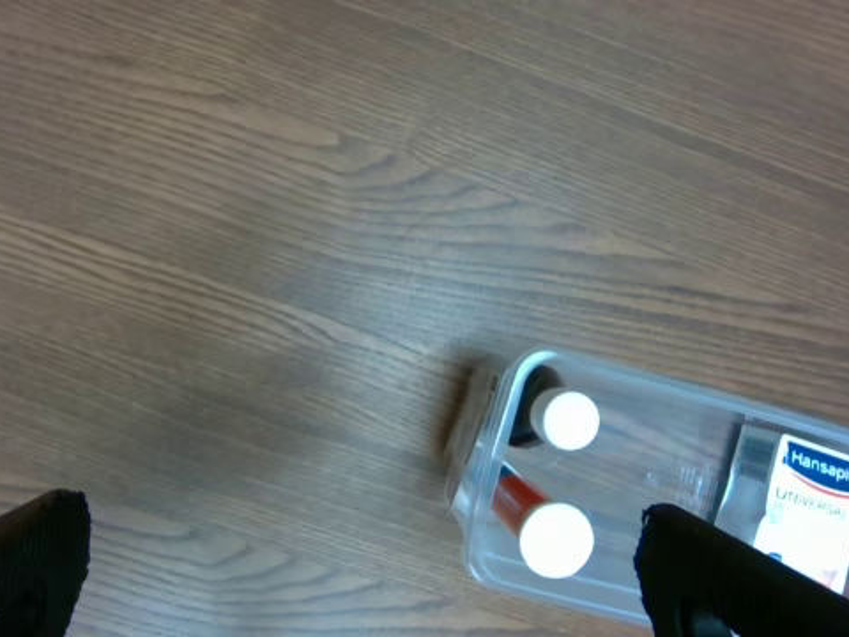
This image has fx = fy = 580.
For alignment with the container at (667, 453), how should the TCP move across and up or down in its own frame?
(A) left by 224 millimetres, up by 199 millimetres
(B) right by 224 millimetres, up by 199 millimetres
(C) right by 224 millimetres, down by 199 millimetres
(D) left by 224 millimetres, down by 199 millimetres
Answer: C
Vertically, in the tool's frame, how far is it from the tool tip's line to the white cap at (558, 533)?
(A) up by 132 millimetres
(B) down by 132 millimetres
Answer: B
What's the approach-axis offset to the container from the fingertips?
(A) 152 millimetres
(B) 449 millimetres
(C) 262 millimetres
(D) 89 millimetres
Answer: C
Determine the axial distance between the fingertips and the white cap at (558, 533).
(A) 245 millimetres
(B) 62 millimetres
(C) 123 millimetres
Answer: C
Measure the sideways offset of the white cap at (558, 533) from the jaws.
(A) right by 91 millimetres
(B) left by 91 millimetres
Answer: A
